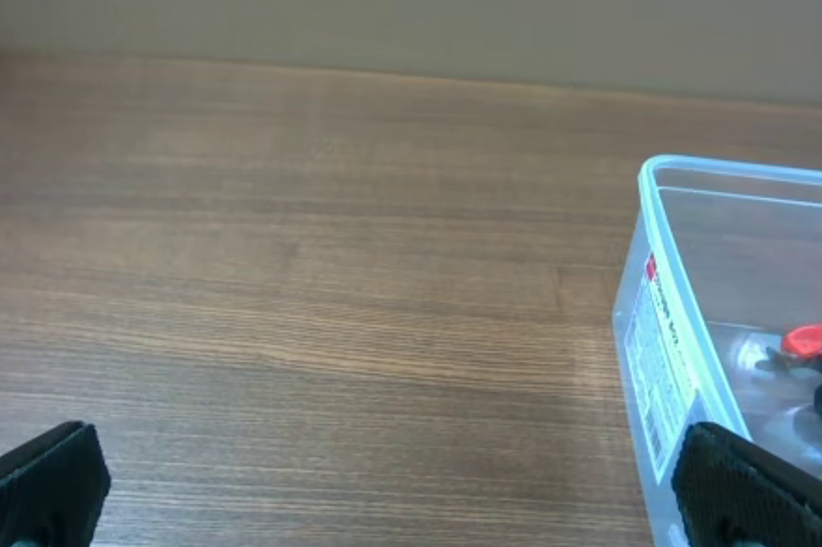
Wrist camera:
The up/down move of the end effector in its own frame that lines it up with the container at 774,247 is 6.7 cm down.
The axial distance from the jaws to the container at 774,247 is 20.2 cm.
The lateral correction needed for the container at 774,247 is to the right.
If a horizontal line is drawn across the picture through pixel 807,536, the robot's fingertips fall above it.
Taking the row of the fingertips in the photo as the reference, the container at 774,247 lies above it.
